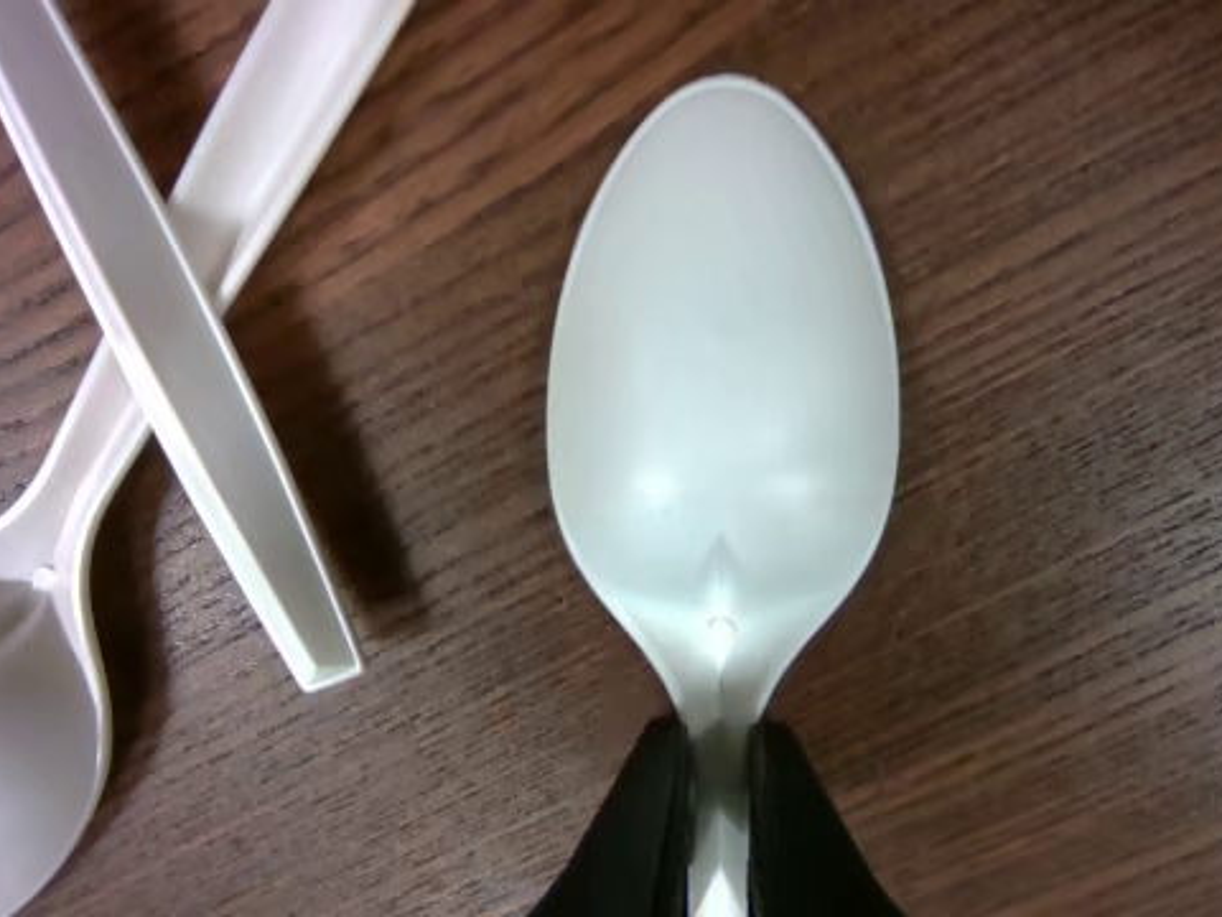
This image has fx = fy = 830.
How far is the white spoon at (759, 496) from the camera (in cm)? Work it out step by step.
True size: about 3.7 cm
Edge pixels: (553, 496), (889, 496)
Size in the image = 889 - 553 = 336 px
Distance = focal length * true size / size in the image = 830 * 3.7 / 336 = 9.1 cm
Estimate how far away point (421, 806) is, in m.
0.10
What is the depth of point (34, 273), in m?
0.09
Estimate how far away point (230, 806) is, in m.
0.10
